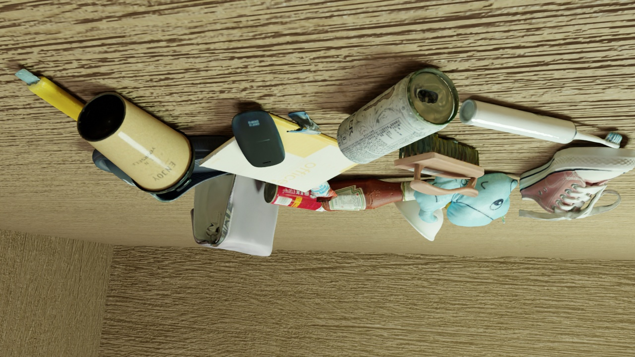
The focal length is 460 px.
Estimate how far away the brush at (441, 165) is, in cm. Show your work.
Opposite edges: (394, 165), (479, 165)
Physical size parallel to the image plane ~ 11.4 cm
Size in the image = 479 - 394 = 85 px
Distance = focal length * physical size / size in the image = 460 * 11.4 / 85 = 61.7 cm
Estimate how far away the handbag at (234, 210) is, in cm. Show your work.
Opposite edges: (190, 213), (278, 213)
Physical size parallel to the image plane ~ 16.5 cm
Size in the image = 278 - 190 = 88 px
Distance = focal length * physical size / size in the image = 460 * 16.5 / 88 = 86.2 cm
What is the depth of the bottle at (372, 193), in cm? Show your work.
Opposite edges: (317, 198), (413, 196)
Physical size parallel to the image plane ~ 17.3 cm
Size in the image = sqrt((413 - 317)**2 + (198 - 196)**2) = 96 px
Distance = focal length * physical size / size in the image = 460 * 17.3 / 96 = 82.9 cm
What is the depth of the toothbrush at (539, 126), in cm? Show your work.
Opposite edges: (459, 110), (619, 142)
Physical size parallel to the image plane ~ 18.2 cm
Size in the image = sqrt((619 - 459)**2 + (142 - 110)**2) = 163 px
Distance = focal length * physical size / size in the image = 460 * 18.2 / 163 = 51.4 cm
